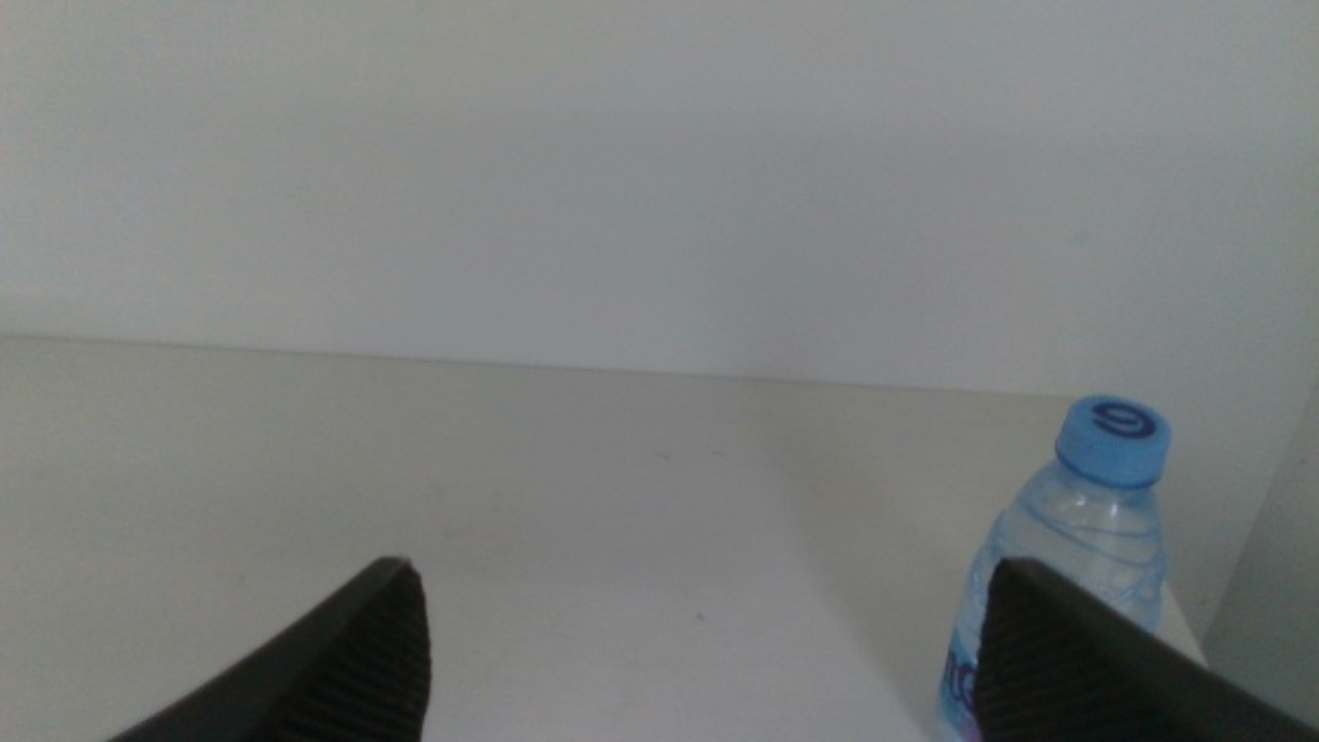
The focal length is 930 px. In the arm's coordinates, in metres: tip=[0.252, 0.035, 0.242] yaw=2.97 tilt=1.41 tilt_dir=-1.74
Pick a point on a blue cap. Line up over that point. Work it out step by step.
Blue cap: at (1113, 437)
Where the gripper would land: below the image
Gap right in the image ≈ 0.130 m
Gap up in the image ≈ 0.150 m
Image right, in the arm's axes = (cos(yaw), sin(yaw)) = (cos(2.97), sin(2.97)) = (-0.985, 0.171)
Image up, in the arm's axes = (-sin(yaw), cos(yaw)) = (-0.171, -0.985)
Move = gap right · image right + gap up · image up = 0.130 · (-0.985, 0.171) + 0.150 · (-0.171, -0.985) = (-0.154, -0.126) m
New position = tip + move = (0.252, 0.035) + (-0.154, -0.126) = (0.098, -0.091) m
Length of the move = √((-0.154)² + (-0.126)²) = 0.199 m
Already lined up (within 0.02 m)? 0.199 ≥ 0.02, so no
